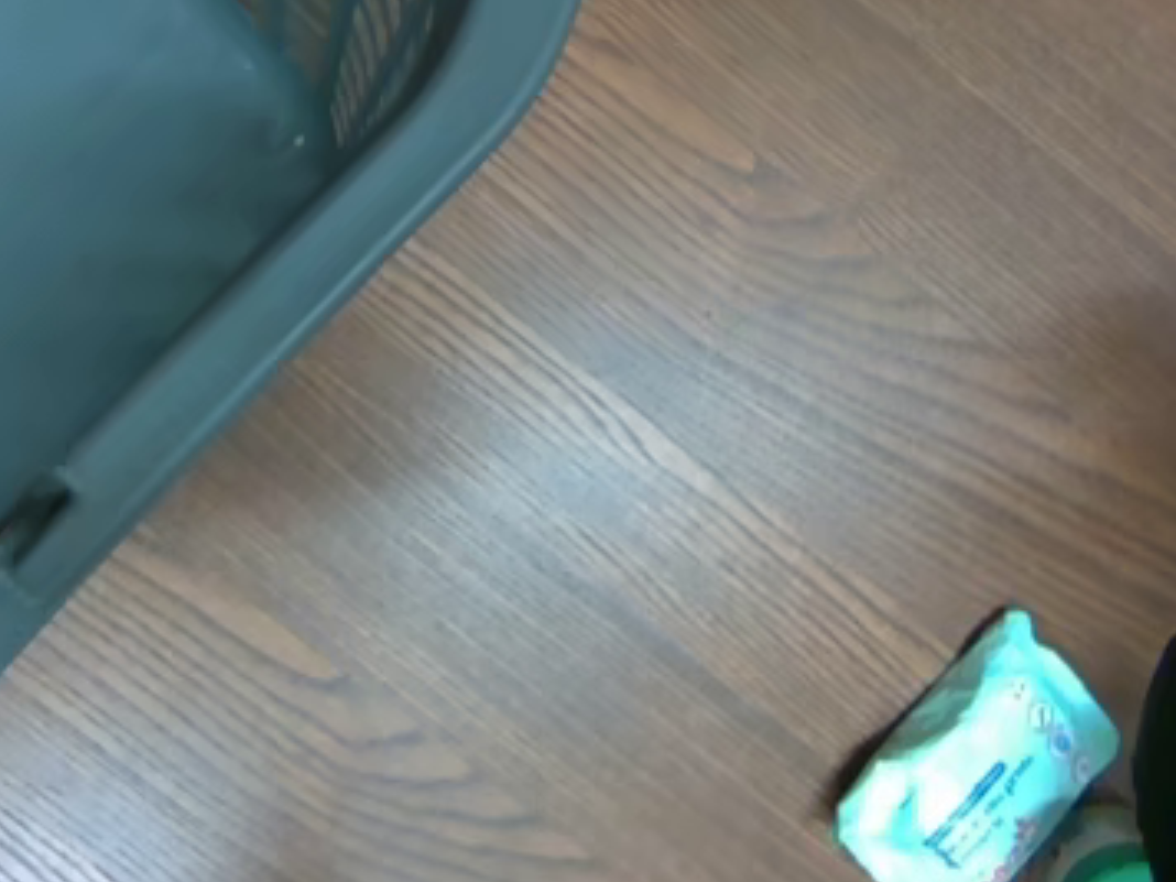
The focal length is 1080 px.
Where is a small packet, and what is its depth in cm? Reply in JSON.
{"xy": [992, 754], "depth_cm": 44.9}
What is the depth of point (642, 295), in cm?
46.9
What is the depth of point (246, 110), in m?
0.445
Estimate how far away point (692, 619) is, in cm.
46.3
